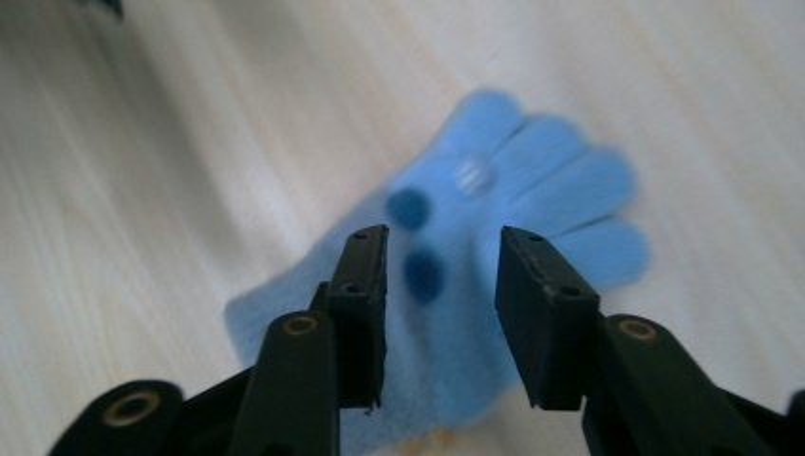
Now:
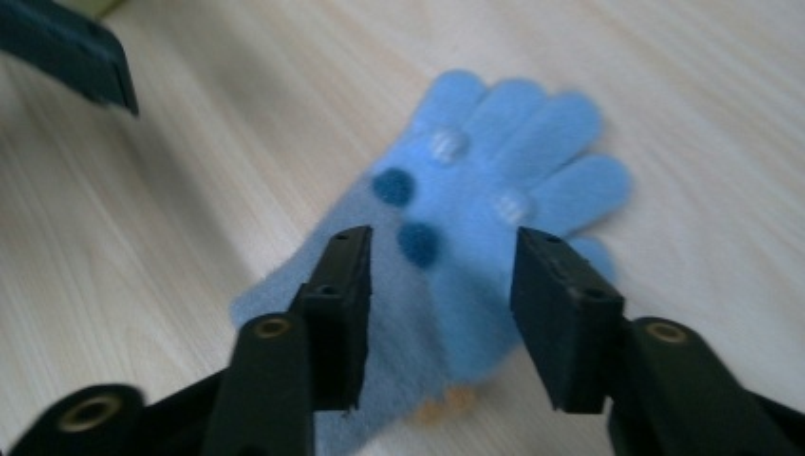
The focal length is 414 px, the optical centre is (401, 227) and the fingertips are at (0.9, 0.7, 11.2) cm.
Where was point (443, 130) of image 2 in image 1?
[472, 158]
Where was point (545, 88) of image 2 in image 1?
[583, 132]
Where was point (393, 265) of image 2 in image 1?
[397, 291]
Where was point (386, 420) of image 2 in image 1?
[369, 450]
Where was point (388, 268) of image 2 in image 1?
[392, 293]
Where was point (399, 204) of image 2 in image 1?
[412, 227]
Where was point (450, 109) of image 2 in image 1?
[483, 135]
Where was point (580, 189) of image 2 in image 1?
[595, 255]
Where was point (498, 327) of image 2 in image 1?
[489, 372]
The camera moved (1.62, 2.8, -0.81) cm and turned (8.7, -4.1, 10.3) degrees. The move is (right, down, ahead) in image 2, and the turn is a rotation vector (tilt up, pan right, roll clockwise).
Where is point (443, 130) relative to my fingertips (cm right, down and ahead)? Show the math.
Match in image 1: (472, 158)
Lens distortion: small
Without the rotation = (472, 158) rotated by (-8.7, 4.1, -10.3) degrees = (494, 207)
Disparity in y = 207 - 130 = 77 px
Pixels from centre = 207 - 227 = -20 px
Depth = (focal length · move down - pixels from centre · move ahead) / disparity = (414 · 2.8 - (-20) · (-0.81)) / 77 = (1159.2 - 16.2) / 77 = 1143 / 77 = 14.8 cm
Right of the camera = (x - centre x) · depth / focal length = (443 - 401) · 14.8 / 414 = 1.5 cm
Down from the camera = (y - centre y) · depth / focal length = (130 - 227) · 14.8 / 414 = -3.5 cm
Offset = (right, down, depth) - fingertips = (1.5, -3.5, 14.8) - (0.9, 0.7, 11.2) = (0.6, -4.2, 3.6) cm
Would the fingertips close on that exact spot? no
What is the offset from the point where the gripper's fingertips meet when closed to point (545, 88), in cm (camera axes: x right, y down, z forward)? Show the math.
Match in image 1: (583, 132)
Lens distortion: small
Without the rotation = (583, 132) rotated by (-8.7, 4.1, -10.3) degrees = (599, 161)
Disparity in y = 161 - 88 = 73 px
Pixels from centre = 161 - 227 = -66 px
Depth = (focal length · move down - pixels from centre · move ahead) / disparity = (414 · 2.8 - (-66) · (-0.81)) / 73 = (1159.2 - 53.46) / 73 = 1105.74 / 73 = 15.1 cm
Right of the camera = (x - centre x) · depth / focal length = (545 - 401) · 15.1 / 414 = 5.3 cm
Down from the camera = (y - centre y) · depth / focal length = (88 - 227) · 15.1 / 414 = -5.1 cm
Offset = (right, down, depth) - fingertips = (5.3, -5.1, 15.1) - (0.9, 0.7, 11.2) = (4.4, -5.8, 3.9) cm
Would the fingertips close on that exact spot? no
